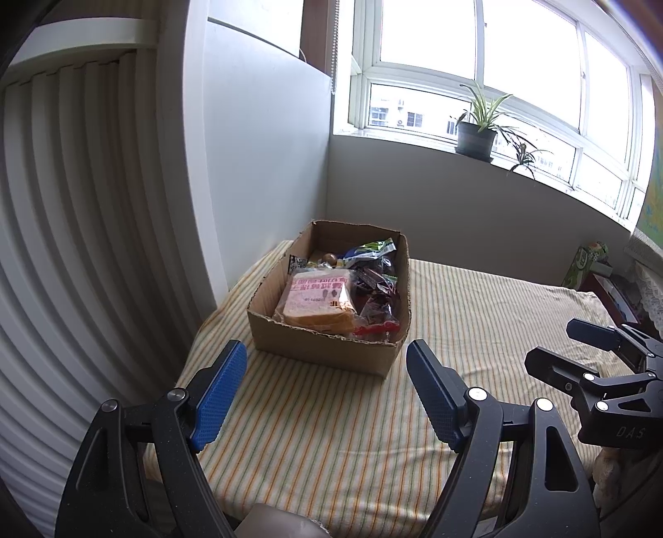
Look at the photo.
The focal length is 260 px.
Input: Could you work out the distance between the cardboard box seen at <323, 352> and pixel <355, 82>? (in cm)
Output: About 149.0 cm.
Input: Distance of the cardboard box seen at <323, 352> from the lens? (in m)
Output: Looks like 0.248 m.
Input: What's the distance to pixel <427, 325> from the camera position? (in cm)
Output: Around 33.0 cm.
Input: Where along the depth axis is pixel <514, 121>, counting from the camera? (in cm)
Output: Its depth is about 105.1 cm.
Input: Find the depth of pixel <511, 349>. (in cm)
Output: About 28.7 cm.
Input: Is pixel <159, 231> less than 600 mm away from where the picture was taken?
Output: yes
